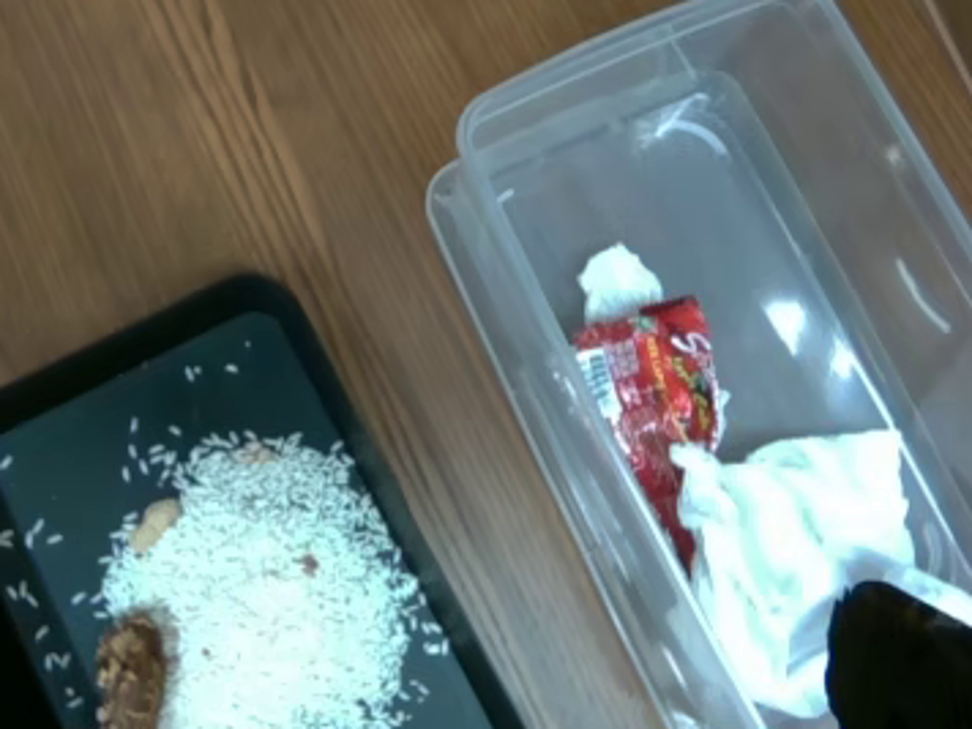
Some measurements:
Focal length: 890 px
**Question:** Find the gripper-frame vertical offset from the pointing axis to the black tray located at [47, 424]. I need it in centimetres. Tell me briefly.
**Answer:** It's 15.7 centimetres down.

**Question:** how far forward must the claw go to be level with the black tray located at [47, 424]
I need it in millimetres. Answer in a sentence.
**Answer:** Counting only the direction the gripper points, the black tray located at [47, 424] is ahead of the jaw tips by 270 millimetres.

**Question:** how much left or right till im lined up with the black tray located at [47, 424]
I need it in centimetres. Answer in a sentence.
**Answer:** Relative to the jaws, the side-to-side position of the black tray located at [47, 424] is 16.9 centimetres left.

